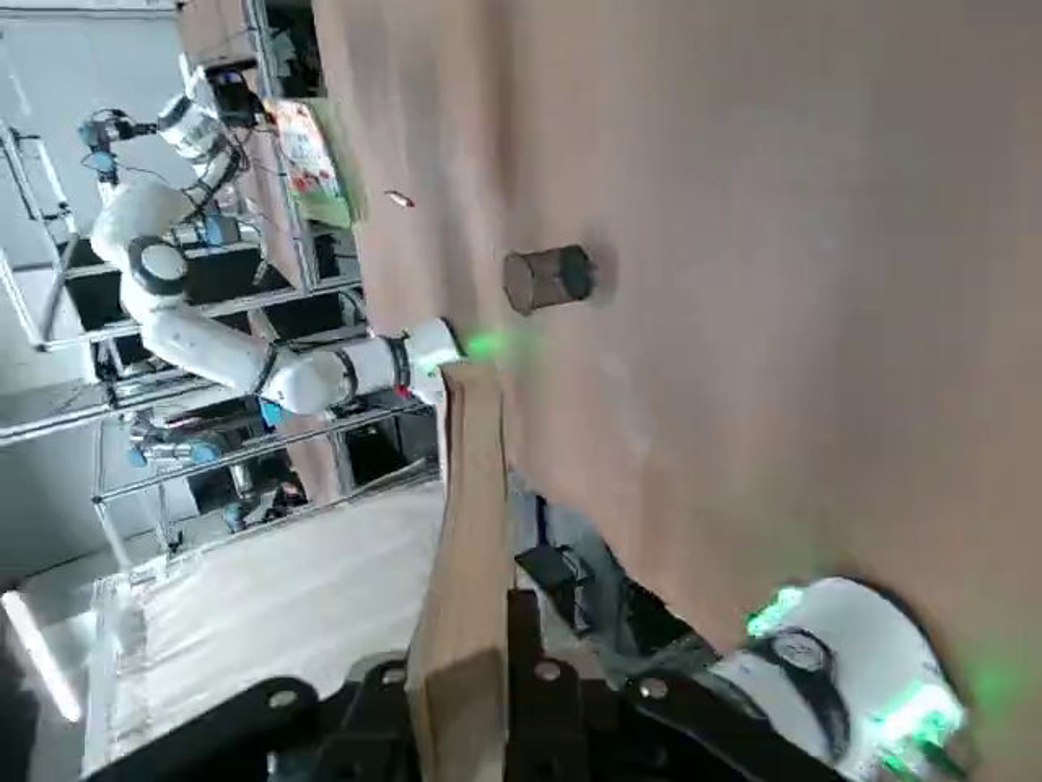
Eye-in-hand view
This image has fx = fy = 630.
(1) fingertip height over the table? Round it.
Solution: 47 cm.
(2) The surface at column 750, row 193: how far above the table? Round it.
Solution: 0 cm.
